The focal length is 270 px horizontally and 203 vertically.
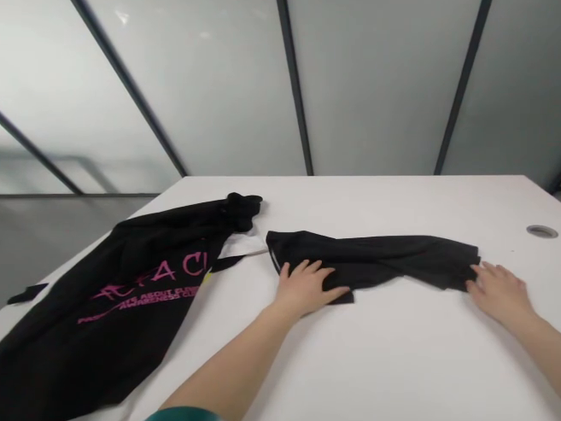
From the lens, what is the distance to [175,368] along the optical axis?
388 millimetres

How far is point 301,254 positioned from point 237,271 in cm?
14.3

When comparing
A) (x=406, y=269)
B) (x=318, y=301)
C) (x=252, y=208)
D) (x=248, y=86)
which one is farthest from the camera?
(x=248, y=86)

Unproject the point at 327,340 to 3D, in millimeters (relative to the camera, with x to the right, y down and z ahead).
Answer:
(66, 260, 366)

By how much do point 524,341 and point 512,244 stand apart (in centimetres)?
32.3

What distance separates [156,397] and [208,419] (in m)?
0.14

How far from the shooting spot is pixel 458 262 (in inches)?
17.74

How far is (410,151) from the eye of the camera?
1.92 m

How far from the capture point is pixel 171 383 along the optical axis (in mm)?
369

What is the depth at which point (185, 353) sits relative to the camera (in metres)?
0.41

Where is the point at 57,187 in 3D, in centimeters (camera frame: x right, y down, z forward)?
(-194.3, -21.9, 313.0)

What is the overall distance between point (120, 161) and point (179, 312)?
226.4 cm

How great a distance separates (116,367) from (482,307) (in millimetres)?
542

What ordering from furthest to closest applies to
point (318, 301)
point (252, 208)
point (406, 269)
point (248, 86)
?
point (248, 86) → point (252, 208) → point (406, 269) → point (318, 301)

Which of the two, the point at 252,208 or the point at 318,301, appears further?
the point at 252,208

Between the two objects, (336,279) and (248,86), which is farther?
(248,86)

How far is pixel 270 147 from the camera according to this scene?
85.27 inches

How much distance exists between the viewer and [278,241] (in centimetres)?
53.0

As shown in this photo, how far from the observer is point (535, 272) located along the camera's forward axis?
0.39m

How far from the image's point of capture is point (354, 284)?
0.46 m

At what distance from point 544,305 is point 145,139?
2.44 metres

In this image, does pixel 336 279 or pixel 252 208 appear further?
pixel 252 208

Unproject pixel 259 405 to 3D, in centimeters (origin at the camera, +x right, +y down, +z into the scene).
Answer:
(-3.0, 32.0, 30.2)
